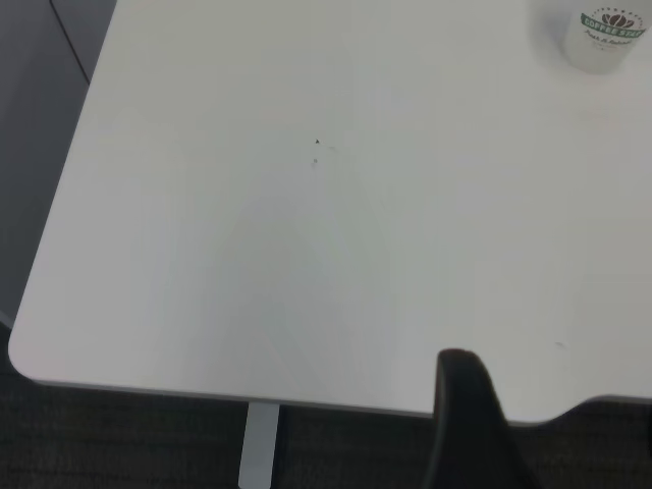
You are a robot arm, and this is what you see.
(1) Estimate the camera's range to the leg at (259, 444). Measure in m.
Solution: 1.225m
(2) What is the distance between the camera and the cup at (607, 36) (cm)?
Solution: 55.8cm
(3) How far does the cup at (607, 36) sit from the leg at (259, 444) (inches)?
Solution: 37.7in
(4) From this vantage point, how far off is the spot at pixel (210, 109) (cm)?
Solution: 57.9cm
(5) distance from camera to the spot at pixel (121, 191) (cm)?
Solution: 54.2cm
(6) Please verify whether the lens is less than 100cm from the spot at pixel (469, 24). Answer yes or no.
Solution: Yes
